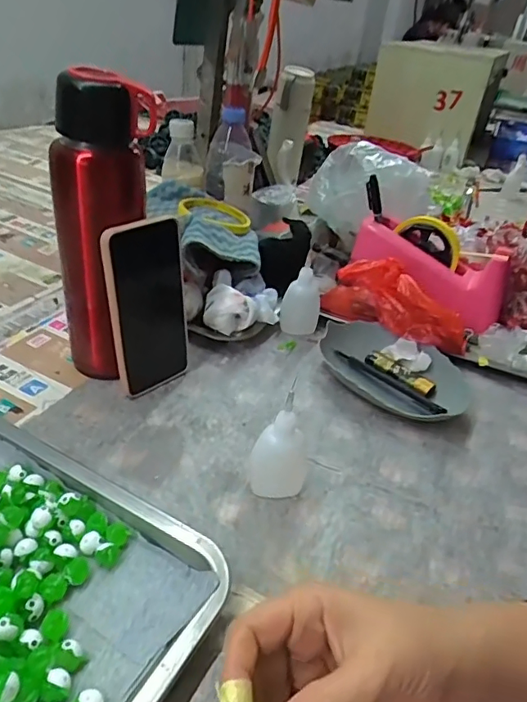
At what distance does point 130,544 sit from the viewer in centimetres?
36.4

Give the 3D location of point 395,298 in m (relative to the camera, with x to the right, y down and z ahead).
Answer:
(0.148, -0.059, 0.582)

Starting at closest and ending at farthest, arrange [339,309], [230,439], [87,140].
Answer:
[87,140] < [230,439] < [339,309]

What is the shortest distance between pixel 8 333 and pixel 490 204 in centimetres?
94.1

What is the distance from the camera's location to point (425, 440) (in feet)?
1.608

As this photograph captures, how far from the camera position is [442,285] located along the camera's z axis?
24.95 inches

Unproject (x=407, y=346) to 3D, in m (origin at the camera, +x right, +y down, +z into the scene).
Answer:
(0.157, -0.005, 0.569)

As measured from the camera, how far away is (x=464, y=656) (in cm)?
23.3

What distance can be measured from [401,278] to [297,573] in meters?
0.347

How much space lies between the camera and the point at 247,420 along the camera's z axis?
48.6cm

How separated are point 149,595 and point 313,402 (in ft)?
0.808

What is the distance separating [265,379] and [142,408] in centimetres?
13.0

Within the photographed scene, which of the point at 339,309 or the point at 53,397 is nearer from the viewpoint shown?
the point at 53,397

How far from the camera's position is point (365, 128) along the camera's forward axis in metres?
1.634

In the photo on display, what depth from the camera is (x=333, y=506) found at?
0.415 meters

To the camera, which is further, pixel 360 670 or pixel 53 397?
pixel 53 397

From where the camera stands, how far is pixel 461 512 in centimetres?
41.9

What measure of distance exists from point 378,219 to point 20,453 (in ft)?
1.593

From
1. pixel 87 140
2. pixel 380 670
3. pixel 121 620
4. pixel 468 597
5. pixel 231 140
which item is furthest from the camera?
pixel 231 140

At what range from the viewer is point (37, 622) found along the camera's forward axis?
314mm

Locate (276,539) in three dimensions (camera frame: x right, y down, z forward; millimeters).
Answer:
(9, 140, 387)

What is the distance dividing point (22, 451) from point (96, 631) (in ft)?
0.505

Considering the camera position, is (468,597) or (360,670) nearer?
(360,670)
